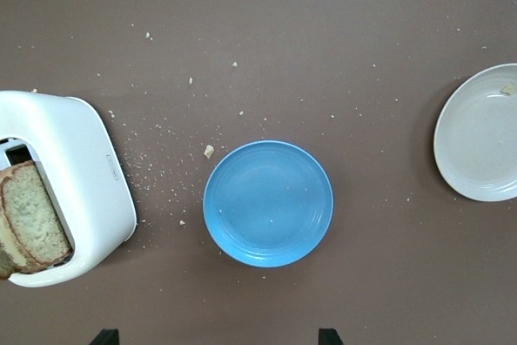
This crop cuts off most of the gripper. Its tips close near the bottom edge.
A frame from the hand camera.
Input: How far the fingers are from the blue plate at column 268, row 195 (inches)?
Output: 14.8 in.
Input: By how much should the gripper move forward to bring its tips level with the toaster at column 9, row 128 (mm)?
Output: 200 mm.
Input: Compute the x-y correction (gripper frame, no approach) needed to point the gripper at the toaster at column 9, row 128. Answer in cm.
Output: Left: 23.5 cm / up: 12.9 cm.
